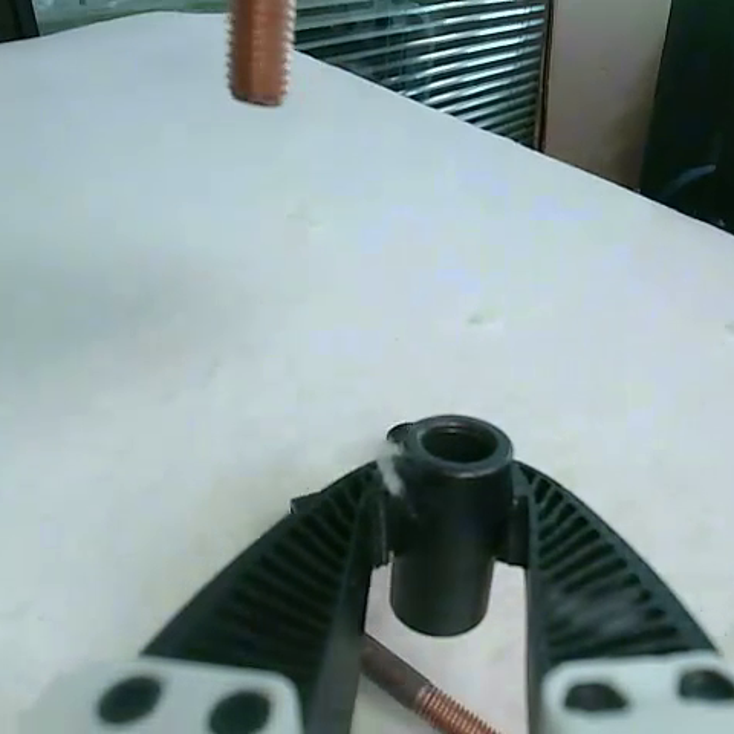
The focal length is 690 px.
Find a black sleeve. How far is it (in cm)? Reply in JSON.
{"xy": [448, 522], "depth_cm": 11.7}
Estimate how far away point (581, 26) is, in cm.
116.1
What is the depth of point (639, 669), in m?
0.077
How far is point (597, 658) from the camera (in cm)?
8.2
